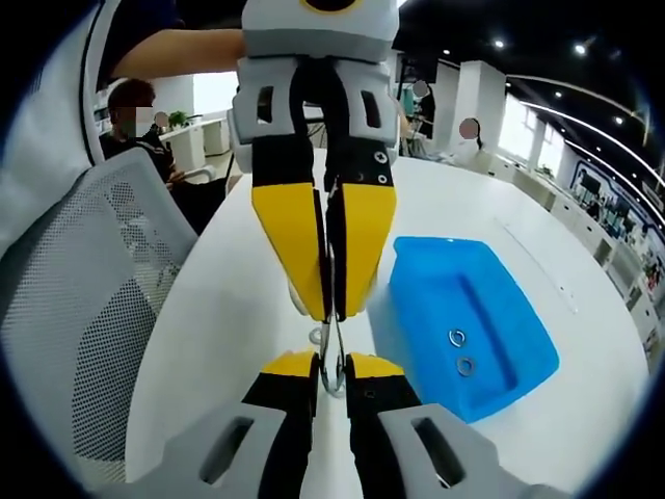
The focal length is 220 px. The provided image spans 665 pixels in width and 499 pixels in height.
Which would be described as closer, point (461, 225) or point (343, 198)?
point (343, 198)

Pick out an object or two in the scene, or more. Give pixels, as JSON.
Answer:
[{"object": "mesh chair", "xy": [73, 313]}, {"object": "thin metal tweezers", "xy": [330, 346]}]

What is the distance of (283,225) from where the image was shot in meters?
0.069

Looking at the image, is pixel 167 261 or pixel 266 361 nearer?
pixel 266 361

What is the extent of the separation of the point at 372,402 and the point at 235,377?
12.0 cm

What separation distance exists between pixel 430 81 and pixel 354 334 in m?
1.998

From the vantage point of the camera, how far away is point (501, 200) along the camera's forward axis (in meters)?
0.548

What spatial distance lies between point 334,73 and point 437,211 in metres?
0.365

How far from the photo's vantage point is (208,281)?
20.6 cm

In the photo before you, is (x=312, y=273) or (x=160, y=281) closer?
(x=312, y=273)

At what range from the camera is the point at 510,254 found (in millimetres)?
303

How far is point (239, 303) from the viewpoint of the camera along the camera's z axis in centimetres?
19.0

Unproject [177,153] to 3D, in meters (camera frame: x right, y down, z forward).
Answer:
(-2.338, -1.499, 2.373)

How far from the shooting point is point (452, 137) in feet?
11.358

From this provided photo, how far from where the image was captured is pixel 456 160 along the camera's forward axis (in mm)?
1768

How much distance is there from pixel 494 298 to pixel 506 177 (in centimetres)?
324.3

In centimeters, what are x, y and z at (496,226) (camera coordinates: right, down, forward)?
(35.2, -6.2, 38.4)

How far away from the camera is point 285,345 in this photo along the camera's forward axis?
163 mm
